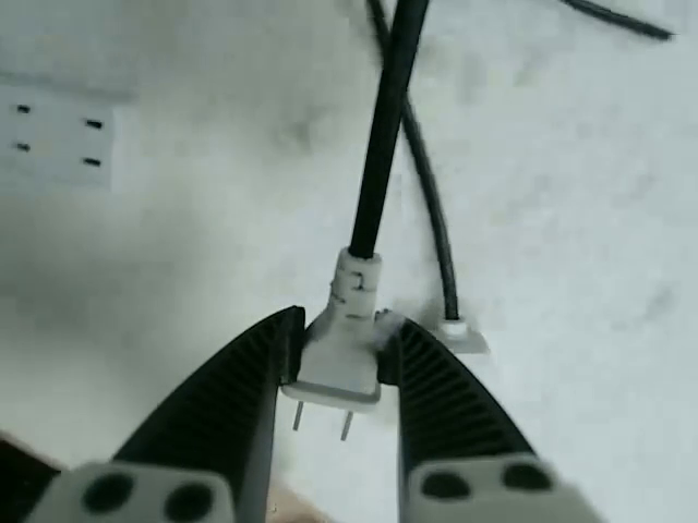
Which of the surface at (237,86) and the surface at (652,405) is the camera farther from? surface at (652,405)
Could you check which is nearer to the camera, the surface at (567,43) or the surface at (457,378)? surface at (457,378)
Taking 5.7 cm as the threshold, is the white two-prong plug seen at (340,353) beyond it from the camera? Yes.
Checking: how far is the white two-prong plug seen at (340,353) from the surface at (567,43)? Report lengths in cm. Just the number. 12.6
What is the distance between the camera and the surface at (554,394)? Report lengths in cm. Just the number. 20.7
Which of the surface at (146,494) or the surface at (339,222) is the shorter distance from the camera? surface at (146,494)
Could you tell me how far apart the surface at (554,394) and the surface at (652,405) really are? Report lengths in cm. Just the number. 4.3
Judging from the image, how far is the surface at (146,494) from the surface at (457,378)? Report lengths in cm. Just the number. 6.2
